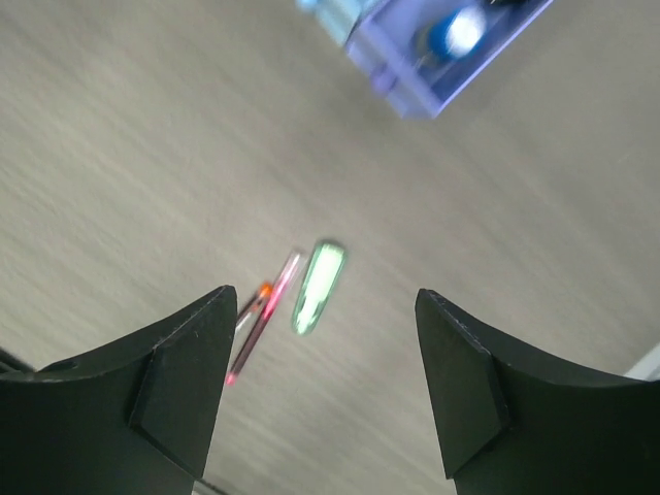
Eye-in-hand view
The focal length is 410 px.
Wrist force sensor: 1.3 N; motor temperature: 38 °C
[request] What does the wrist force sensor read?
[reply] The wrist force sensor reads 1.3 N.
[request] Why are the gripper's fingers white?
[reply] They're black, not white.
[request] Using depth, how far is the spot at pixel [312, 421] from the spot at pixel [590, 256]? Answer in a sentence.
[reply] My estimate is 30.7cm.
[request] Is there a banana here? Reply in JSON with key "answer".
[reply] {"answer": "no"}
[request] What distance is there between the point near [454, 31] and the spot at pixel [399, 252]? Answer in a sentence.
[reply] My estimate is 17.7cm.
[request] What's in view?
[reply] A purple bin with a blue and white item in it, a shiny green object, a pink and dark red pen-like stick, a thin orange-ended item and two black gripper fingers, over a greyish wood-look surface.
[request] What's the camera depth reading for the point near [454, 31]? Tell me briefly.
[reply] Around 25.3cm.
